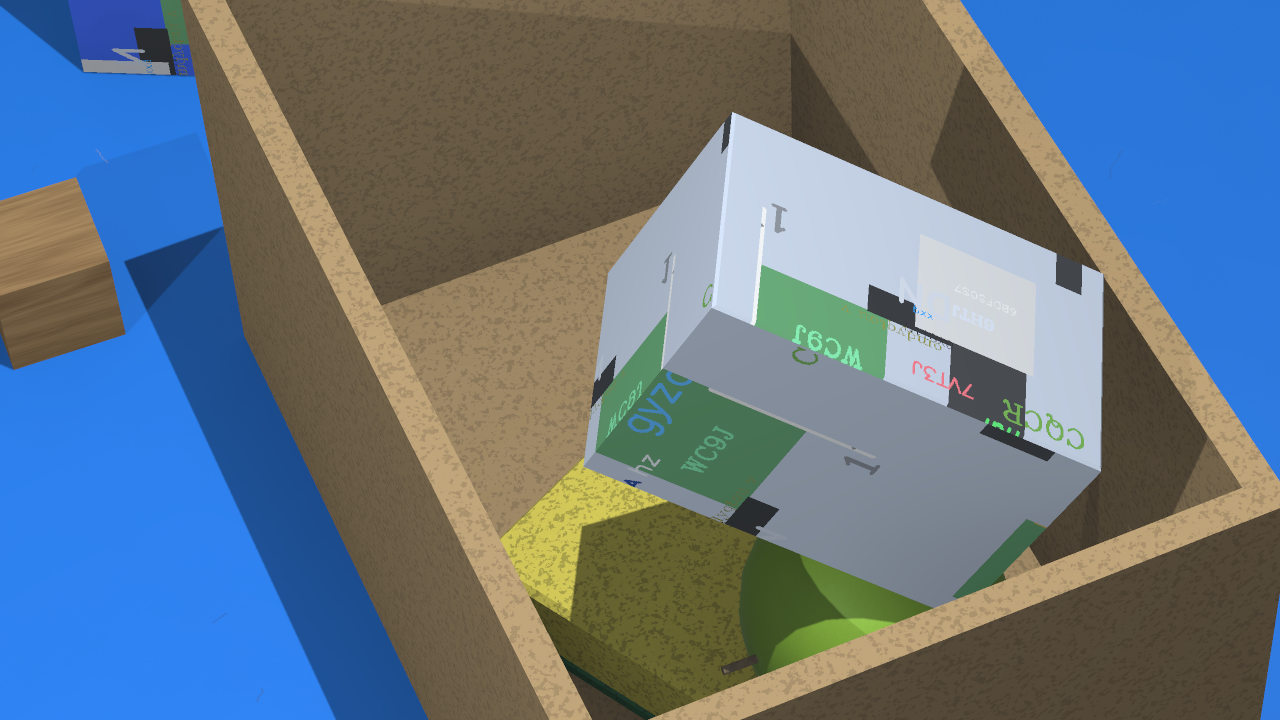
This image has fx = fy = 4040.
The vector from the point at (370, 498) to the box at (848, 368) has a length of 207 mm.
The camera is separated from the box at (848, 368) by 1010 mm.
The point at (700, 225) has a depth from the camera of 1033 mm.
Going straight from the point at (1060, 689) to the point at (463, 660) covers 165 mm.
